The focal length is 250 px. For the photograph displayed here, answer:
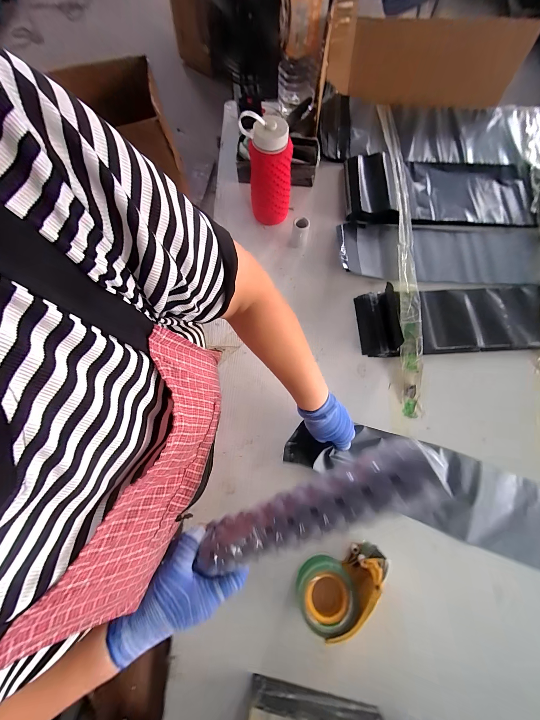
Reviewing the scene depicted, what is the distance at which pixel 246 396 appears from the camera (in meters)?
0.562

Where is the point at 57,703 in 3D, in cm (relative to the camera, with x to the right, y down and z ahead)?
(-21.1, 34.2, 24.8)

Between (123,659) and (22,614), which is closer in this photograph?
(22,614)

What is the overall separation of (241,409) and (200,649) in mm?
418

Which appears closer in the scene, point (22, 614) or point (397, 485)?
point (22, 614)

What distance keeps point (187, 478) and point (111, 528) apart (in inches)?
3.18

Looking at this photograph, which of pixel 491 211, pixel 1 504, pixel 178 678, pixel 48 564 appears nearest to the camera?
pixel 1 504

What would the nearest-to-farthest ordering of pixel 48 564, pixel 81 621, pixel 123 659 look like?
pixel 48 564
pixel 81 621
pixel 123 659

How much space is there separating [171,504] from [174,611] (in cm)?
14.4

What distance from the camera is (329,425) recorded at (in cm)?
42.2

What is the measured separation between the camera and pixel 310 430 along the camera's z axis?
1.447ft

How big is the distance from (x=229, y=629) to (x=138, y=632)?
283mm

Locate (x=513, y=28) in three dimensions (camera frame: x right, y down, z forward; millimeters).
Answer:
(654, -890, 670)

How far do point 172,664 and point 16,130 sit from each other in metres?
0.704

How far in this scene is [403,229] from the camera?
0.648 meters

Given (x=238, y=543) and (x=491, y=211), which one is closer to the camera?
(x=238, y=543)

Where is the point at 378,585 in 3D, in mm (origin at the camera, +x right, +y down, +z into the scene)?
(177, 369, 409)

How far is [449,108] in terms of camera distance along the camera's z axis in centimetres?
87.9

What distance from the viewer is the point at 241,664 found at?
16.91 inches

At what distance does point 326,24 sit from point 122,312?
2.895 feet

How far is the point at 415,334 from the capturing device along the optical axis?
583mm

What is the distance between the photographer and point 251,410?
0.550 meters

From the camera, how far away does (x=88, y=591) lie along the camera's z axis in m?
0.193
